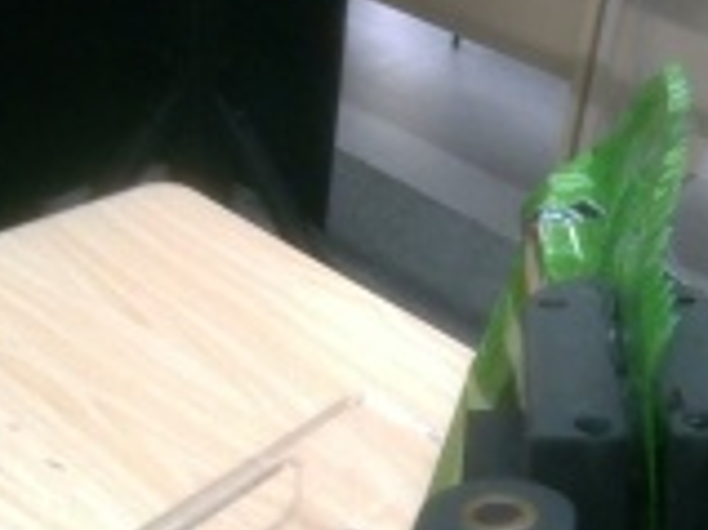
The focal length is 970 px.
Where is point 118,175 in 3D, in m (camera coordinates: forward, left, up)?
(1.602, 0.360, 0.138)

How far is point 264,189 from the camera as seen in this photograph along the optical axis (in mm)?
1536

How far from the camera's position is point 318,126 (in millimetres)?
1501

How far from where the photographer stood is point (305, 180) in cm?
156.4

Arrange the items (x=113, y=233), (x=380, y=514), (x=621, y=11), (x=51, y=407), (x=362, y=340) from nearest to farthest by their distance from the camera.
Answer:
1. (x=380, y=514)
2. (x=51, y=407)
3. (x=362, y=340)
4. (x=113, y=233)
5. (x=621, y=11)

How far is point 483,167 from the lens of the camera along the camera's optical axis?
2076 millimetres

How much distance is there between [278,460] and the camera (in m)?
0.36

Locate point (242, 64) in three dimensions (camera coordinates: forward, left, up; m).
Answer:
(1.543, 0.163, 0.306)

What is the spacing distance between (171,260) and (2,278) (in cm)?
8.9

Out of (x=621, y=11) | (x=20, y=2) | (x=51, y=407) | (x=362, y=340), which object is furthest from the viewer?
(x=621, y=11)

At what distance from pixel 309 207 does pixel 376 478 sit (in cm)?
115.1

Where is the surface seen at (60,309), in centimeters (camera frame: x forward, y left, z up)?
(54.9, 15.3, -2.4)

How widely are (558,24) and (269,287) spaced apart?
122.8 centimetres

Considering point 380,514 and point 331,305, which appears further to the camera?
point 331,305

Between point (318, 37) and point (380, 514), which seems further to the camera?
point (318, 37)

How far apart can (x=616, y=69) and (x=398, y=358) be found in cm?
123.3

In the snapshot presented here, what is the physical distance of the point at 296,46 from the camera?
146.4cm

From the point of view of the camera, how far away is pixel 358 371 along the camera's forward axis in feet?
1.70

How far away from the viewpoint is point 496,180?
2029 mm

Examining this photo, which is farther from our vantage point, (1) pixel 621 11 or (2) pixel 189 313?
(1) pixel 621 11

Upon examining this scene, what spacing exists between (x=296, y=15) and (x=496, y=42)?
1.569ft

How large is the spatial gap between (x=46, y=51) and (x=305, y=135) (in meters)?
0.37

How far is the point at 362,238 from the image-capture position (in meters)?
1.81
